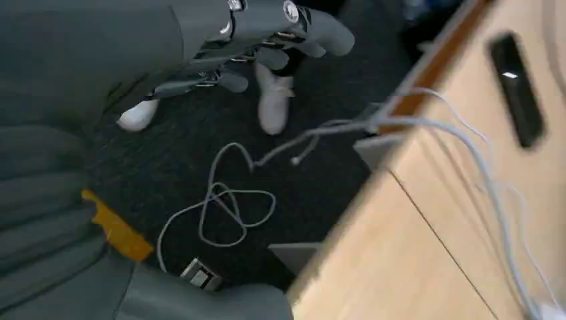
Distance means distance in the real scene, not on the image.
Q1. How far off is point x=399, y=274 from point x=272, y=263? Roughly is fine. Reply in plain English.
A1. Looks like 55 centimetres.

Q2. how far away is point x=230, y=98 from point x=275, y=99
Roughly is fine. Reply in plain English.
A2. Around 12 centimetres.

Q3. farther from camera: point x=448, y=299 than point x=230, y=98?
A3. no

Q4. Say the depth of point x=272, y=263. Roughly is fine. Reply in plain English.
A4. I'd say 78 centimetres.

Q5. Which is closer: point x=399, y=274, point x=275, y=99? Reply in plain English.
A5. It's point x=399, y=274.

